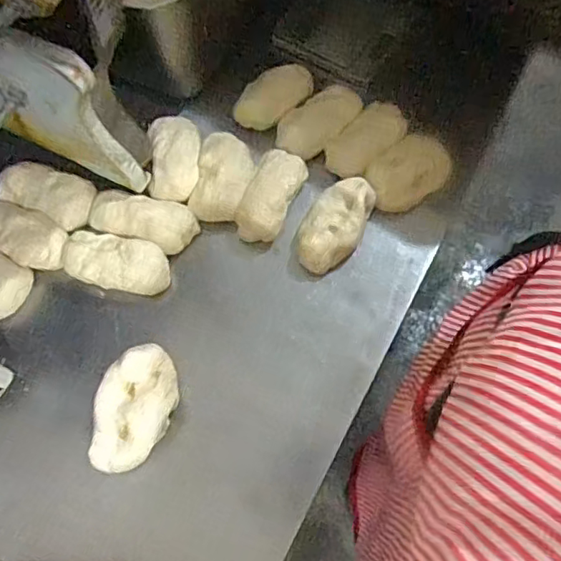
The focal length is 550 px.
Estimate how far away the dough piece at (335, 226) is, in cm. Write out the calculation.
Endpoints: (364, 178), (306, 270)
Actual size ≈ 10.3 cm
Size in pixels = √((364 - 306)² + (270 - 178)²) = 109 px
Distance from the camera = focal length · actual size / size in pixels = 550 · 10.3 / 109 = 52.0 cm
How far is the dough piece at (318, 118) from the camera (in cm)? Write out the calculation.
Endpoints: (285, 151), (348, 88)
Actual size ≈ 9.0 cm
Size in pixels = √((348 - 285)² + (151 - 88)²) = 89 px
Distance from the camera = focal length · actual size / size in pixels = 550 · 9.0 / 89 = 55.6 cm
